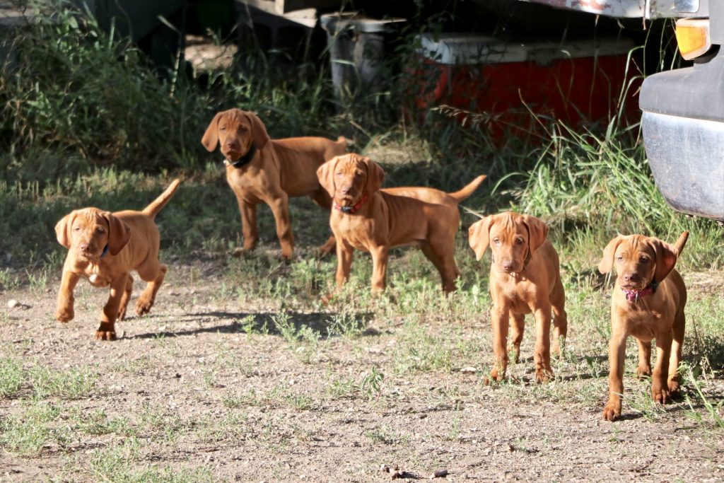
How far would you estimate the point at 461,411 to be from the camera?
9562 mm

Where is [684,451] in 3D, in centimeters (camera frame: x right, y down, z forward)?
(129, 84, 840)

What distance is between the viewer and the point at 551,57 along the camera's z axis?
17812 millimetres

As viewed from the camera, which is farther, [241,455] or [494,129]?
[494,129]

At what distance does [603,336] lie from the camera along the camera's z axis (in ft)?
36.9

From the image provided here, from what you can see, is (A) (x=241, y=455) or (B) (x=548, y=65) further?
(B) (x=548, y=65)

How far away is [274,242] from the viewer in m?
15.9

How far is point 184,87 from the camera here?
19.7 metres

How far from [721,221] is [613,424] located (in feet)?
3.52

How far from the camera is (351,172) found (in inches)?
493

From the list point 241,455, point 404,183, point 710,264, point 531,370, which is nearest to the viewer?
point 241,455

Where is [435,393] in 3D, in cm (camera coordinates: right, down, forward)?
(35, 73, 1006)

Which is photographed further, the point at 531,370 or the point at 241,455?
the point at 531,370

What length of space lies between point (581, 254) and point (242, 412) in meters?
5.13

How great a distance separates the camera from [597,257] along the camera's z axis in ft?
46.1

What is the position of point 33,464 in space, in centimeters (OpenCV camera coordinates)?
(-128, 87, 823)

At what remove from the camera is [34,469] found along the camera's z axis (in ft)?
26.6

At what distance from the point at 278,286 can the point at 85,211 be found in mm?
2550

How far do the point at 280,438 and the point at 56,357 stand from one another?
279 cm

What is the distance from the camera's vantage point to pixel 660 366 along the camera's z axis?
365 inches

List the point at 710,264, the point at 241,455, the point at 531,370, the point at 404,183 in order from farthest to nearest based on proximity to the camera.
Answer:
the point at 404,183
the point at 710,264
the point at 531,370
the point at 241,455

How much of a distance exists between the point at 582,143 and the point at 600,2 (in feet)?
7.34

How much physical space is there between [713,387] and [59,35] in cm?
1027
